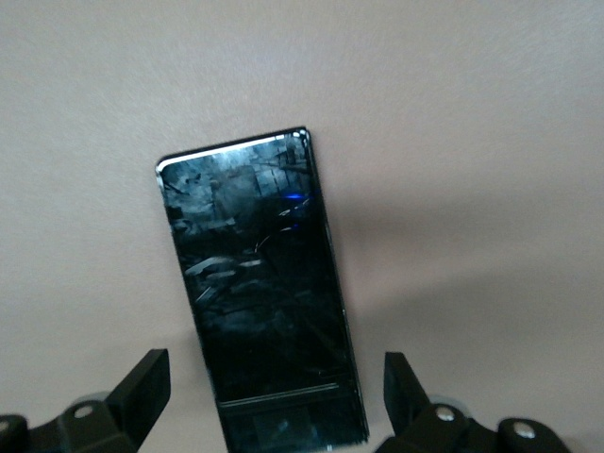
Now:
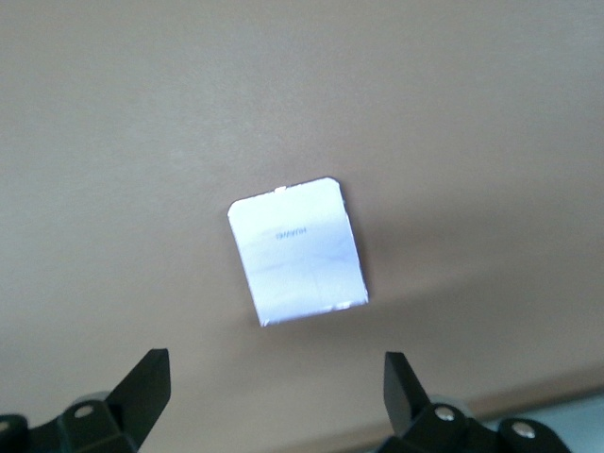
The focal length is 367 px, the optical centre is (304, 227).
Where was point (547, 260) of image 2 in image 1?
[507, 304]
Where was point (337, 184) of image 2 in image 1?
moved
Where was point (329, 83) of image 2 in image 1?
[223, 40]
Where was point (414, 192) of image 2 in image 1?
[337, 204]
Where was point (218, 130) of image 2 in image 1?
[59, 98]
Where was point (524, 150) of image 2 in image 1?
[487, 156]
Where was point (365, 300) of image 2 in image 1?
moved
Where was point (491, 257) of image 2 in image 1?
[435, 297]
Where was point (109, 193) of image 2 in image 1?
out of view
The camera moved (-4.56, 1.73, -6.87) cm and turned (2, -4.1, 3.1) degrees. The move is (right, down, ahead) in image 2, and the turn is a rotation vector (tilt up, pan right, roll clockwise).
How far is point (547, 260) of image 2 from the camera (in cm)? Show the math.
Same point in image 1: (507, 304)
Lens distortion: small
Without the rotation = (507, 304) rotated by (-2, 4.1, -3.1) degrees = (549, 309)
Shift in y = 309 - 260 = 49 px
Pixels from centre = 309 - 227 = 82 px
Depth = (focal length × move down - pixels from centre × move ahead) / shift = (367 × 1.73 - 82 × (-6.87)) / 49 = (634.91 - (-563.34)) / 49 = 1198.25 / 49 = 24.5 cm
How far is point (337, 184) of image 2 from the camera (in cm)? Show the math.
Same point in image 1: it moved, so can't triangulate
Estimated depth ≈ 23.3 cm
